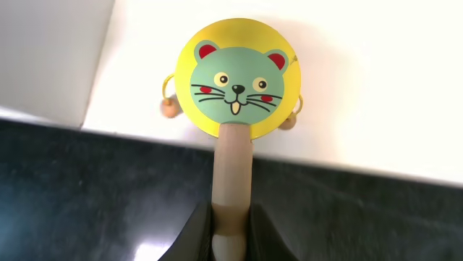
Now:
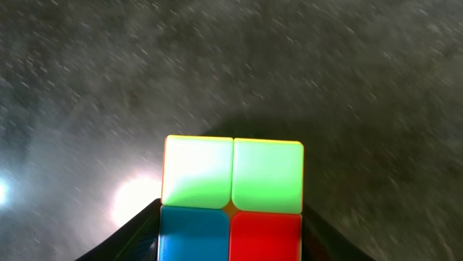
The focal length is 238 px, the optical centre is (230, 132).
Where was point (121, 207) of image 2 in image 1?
out of view
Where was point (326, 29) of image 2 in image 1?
out of view
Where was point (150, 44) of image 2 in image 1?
out of view
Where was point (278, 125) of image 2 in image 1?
out of view
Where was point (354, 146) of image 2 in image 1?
out of view
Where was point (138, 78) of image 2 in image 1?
out of view
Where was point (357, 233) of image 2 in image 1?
out of view
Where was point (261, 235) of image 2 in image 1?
on the gripper
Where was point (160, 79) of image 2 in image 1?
out of view
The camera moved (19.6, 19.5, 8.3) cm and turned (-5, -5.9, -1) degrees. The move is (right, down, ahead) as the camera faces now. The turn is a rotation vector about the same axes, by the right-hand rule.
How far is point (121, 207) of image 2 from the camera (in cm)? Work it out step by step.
In image 1: out of view, so can't triangulate
Estimated depth ≈ 14.0 cm
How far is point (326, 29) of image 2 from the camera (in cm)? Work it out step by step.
In image 1: out of view, so can't triangulate
Estimated depth ≈ 14.0 cm
